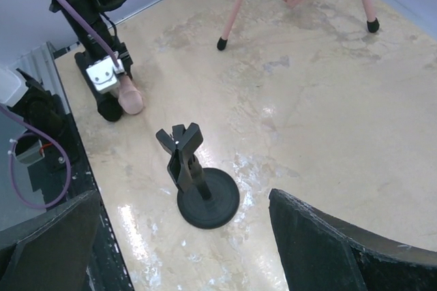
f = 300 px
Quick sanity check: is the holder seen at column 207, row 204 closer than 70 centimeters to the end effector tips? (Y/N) Y
